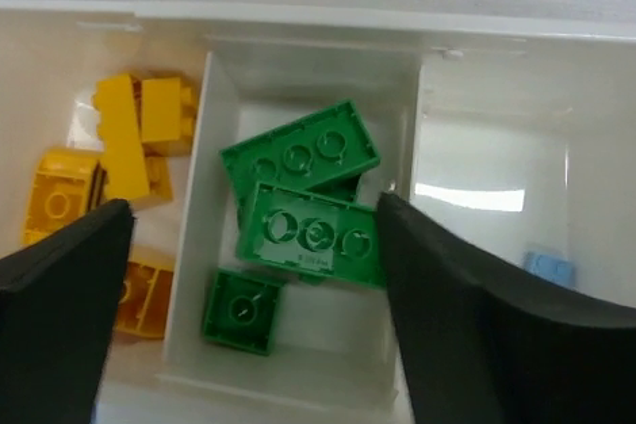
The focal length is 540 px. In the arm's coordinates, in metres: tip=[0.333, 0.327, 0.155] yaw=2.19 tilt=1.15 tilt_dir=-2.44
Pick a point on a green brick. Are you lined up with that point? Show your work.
Green brick: pixel (306, 233)
Spot straight below the gripper: (293, 233)
Error right in the picture ≈ 0.006 m
Error up in the picture ≈ 0.000 m
Picture right, in the arm's axes = (cos(yaw), sin(yaw)) = (cos(2.19), sin(2.19)) = (-0.580, 0.814)
Picture up, in the arm's axes = (-sin(yaw), cos(yaw)) = (-0.814, -0.580)
Move = error right × picture right + error up × picture up = 0.006 × (-0.580, 0.814) + 0.000 × (-0.814, -0.580) = (-0.003, 0.005) m
New position = tip + move = (0.333, 0.327) + (-0.003, 0.005) = (0.330, 0.332) m
Length of the move = √((-0.003)² + 0.005²) = 0.006 m
Lined up (within 0.02 m)? 0.006 < 0.02, so yes
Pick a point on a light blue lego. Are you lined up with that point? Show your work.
Light blue lego: pixel (556, 270)
Spot straight below the gripper: (293, 233)
Error right in the picture ≈ 0.111 m
Error up in the picture ≈ -0.017 m
Picture right, in the arm's axes = (cos(yaw), sin(yaw)) = (cos(2.19), sin(2.19)) = (-0.580, 0.814)
Picture up, in the arm's axes = (-sin(yaw), cos(yaw)) = (-0.814, -0.580)
Move = error right × picture right + error up × picture up = 0.111 × (-0.580, 0.814) + (-0.017) × (-0.814, -0.580) = (-0.051, 0.100) m
New position = tip + move = (0.333, 0.327) + (-0.051, 0.100) = (0.282, 0.427) m
Length of the move = √((-0.051)² + 0.100²) = 0.112 m
Lined up (within 0.02 m)? 0.112 ≥ 0.02, so no
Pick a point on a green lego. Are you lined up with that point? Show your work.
Green lego: pixel (244, 298)
Spot straight below the gripper: (293, 233)
Error right in the picture ≈ -0.026 m
Error up in the picture ≈ -0.027 m
Picture right, in the arm's axes = (cos(yaw), sin(yaw)) = (cos(2.19), sin(2.19)) = (-0.580, 0.814)
Picture up, in the arm's axes = (-sin(yaw), cos(yaw)) = (-0.814, -0.580)
Move = error right × picture right + error up × picture up = -0.026 × (-0.580, 0.814) + (-0.027) × (-0.814, -0.580) = (0.037, -0.006) m
New position = tip + move = (0.333, 0.327) + (0.037, -0.006) = (0.370, 0.321) m
Length of the move = √(0.037² + (-0.006)²) = 0.037 m
Lined up (within 0.02 m)? 0.037 ≥ 0.02, so no
